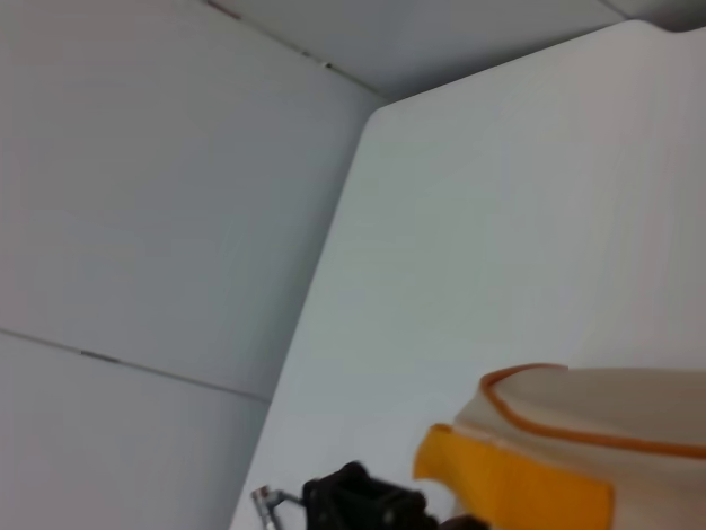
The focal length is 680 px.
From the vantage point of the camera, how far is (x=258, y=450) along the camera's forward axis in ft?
2.567

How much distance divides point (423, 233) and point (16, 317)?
444 millimetres

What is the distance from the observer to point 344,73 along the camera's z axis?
0.841m

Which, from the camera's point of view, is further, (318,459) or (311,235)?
(311,235)

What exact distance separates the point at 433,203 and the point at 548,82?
0.486 feet

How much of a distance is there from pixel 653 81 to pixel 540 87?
0.386 feet

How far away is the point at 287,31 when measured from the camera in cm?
78.8

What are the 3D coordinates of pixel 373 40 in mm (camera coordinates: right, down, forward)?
(22, -237, 723)

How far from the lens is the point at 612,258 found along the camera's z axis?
0.422 m

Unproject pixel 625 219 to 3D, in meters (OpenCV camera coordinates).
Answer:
(0.169, -0.028, 0.425)

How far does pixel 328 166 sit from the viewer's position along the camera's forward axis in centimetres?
87.0

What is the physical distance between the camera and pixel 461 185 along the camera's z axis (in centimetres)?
60.3

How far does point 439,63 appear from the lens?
28.12 inches

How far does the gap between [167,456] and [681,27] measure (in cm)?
68.6

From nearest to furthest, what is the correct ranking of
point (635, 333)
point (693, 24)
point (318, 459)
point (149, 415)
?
1. point (635, 333)
2. point (693, 24)
3. point (318, 459)
4. point (149, 415)

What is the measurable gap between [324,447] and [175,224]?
1.045 ft

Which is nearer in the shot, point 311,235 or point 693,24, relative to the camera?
point 693,24

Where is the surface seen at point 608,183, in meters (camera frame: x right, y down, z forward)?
(0.167, -0.053, 0.447)

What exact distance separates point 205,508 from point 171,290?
0.889ft

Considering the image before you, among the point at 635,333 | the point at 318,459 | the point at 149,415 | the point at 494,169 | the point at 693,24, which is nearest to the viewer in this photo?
the point at 635,333

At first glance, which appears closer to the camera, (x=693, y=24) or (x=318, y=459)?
(x=693, y=24)

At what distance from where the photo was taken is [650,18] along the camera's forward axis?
48.7 centimetres

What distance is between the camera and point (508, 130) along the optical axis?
1.874 feet
